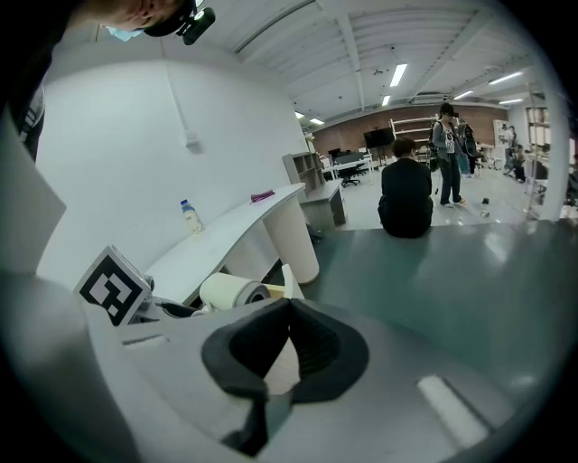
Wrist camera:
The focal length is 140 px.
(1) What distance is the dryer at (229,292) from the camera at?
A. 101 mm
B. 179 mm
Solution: B
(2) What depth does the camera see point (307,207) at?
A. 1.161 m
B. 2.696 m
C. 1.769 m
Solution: C
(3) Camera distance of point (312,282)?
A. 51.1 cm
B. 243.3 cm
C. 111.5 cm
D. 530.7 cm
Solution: C
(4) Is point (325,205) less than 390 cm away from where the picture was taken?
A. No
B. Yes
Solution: B
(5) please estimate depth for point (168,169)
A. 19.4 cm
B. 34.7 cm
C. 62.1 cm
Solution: C
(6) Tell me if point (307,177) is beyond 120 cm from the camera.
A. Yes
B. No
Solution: A
